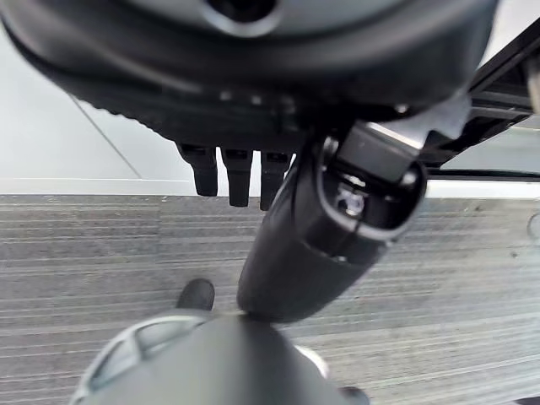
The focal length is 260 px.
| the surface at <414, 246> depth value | 68.5 cm |
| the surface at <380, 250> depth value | 5.7 cm |
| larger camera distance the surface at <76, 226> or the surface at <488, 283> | the surface at <488, 283> |
